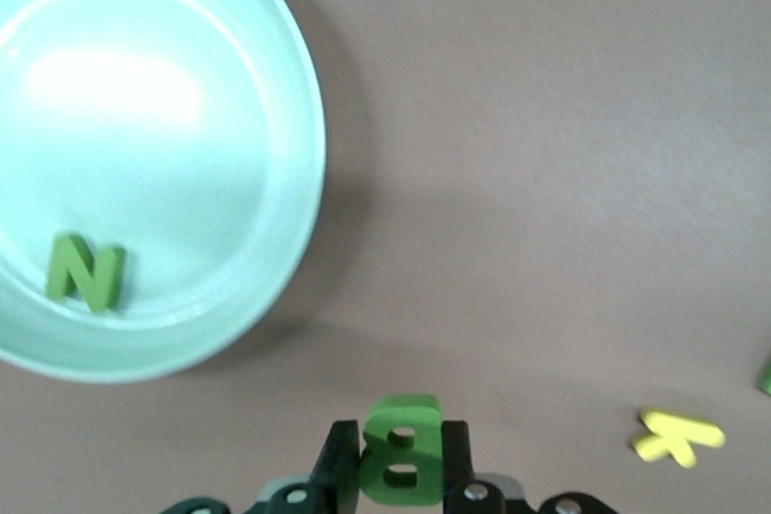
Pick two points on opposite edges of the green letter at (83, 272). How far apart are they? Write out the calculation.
Physical size ≈ 3.2 cm
Edges: (51, 264), (120, 283)
Size in pixels = √((120 - 51)² + (283 - 264)²) = 72 px
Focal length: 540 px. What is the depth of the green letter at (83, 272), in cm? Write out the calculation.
Distance = focal length · physical size / size in pixels = 540 · 3.2 / 72 = 24.0 cm
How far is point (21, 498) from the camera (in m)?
0.265
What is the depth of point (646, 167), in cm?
23.0
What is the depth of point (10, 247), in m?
0.241
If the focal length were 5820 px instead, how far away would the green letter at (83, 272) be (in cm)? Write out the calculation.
Distance = focal length · physical size / size in pixels = 5820 · 3.2 / 72 = 258.7 cm
